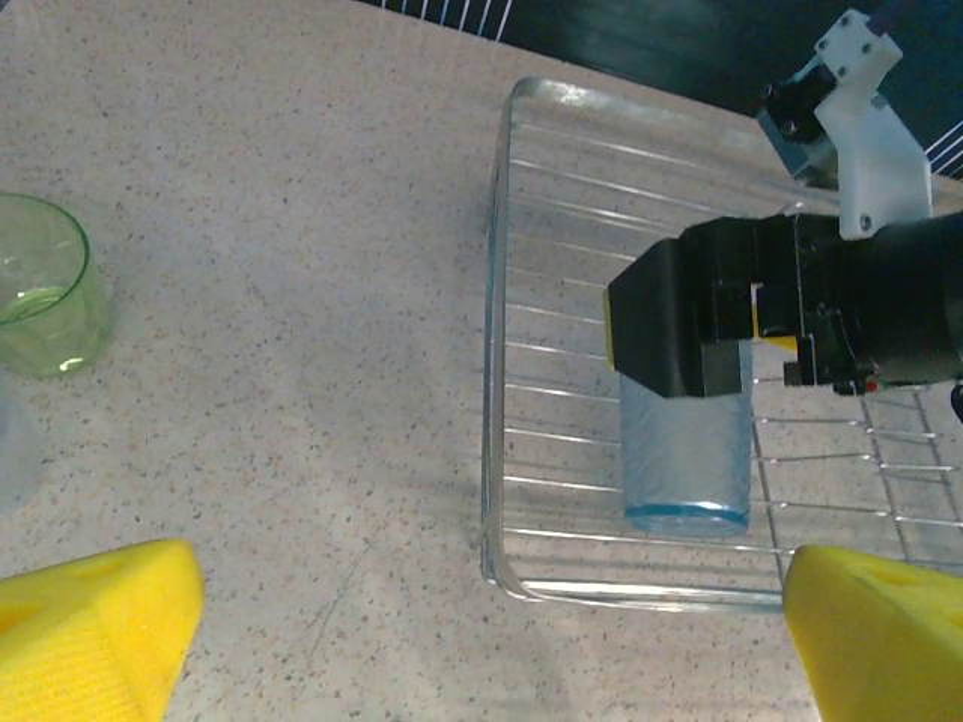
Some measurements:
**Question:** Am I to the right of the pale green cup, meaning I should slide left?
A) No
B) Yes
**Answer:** B

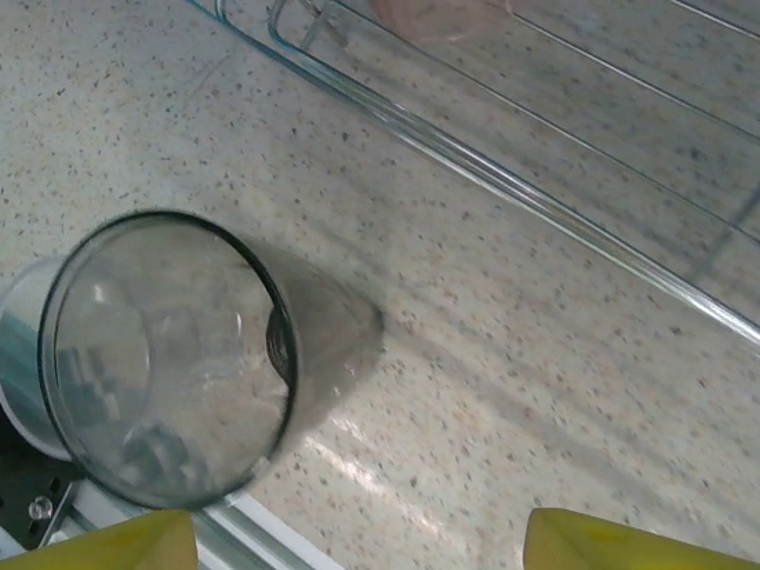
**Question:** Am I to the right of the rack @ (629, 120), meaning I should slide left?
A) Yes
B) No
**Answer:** B

